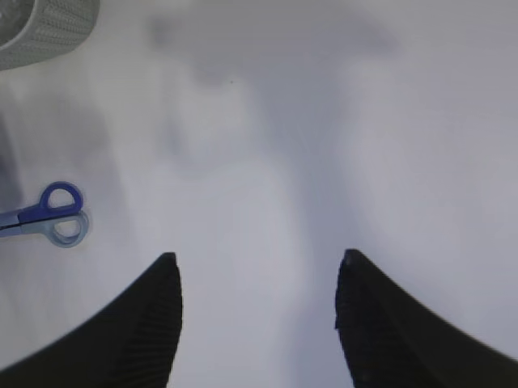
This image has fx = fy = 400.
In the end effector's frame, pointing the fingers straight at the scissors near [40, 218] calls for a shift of 171 millimeters to the left and 90 millimeters down.
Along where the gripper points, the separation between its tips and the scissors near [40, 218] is 186 millimeters.
